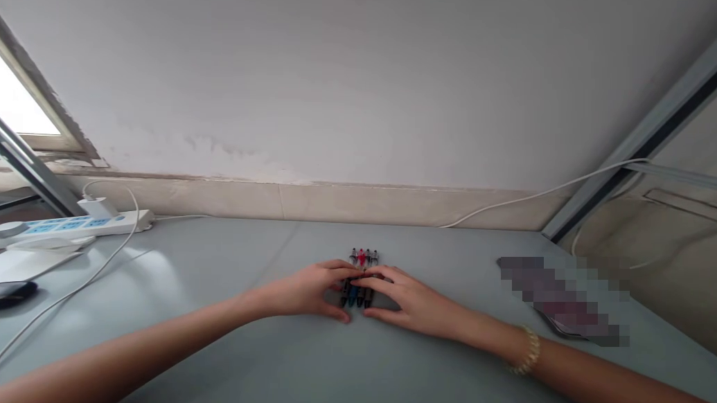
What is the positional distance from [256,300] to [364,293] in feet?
0.52

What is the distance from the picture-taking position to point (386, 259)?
0.53 metres

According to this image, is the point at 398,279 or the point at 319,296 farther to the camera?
the point at 398,279

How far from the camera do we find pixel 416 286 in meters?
0.28

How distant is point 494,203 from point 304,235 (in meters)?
0.47

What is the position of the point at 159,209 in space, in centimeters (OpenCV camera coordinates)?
(-50.8, 2.6, 51.9)

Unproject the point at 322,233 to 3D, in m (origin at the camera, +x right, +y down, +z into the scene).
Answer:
(-0.095, 0.111, 0.552)

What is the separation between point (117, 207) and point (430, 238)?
2.358 feet

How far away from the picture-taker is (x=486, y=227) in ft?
1.79

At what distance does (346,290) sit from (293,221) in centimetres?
28.6

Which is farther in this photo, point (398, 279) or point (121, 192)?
point (121, 192)

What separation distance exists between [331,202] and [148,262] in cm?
59.9

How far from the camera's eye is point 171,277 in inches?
24.45

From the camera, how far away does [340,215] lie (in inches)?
20.30

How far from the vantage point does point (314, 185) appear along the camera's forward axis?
46.6 cm

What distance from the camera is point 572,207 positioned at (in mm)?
483

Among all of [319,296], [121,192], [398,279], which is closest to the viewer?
[319,296]

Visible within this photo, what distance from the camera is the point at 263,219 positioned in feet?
1.75

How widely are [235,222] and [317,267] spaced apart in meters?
0.38

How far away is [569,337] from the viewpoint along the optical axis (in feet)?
0.97

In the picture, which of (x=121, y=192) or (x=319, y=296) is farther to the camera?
(x=121, y=192)

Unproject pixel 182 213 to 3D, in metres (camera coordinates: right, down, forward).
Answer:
(-0.454, 0.042, 0.528)

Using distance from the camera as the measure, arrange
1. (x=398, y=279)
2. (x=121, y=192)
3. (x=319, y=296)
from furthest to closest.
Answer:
1. (x=121, y=192)
2. (x=398, y=279)
3. (x=319, y=296)
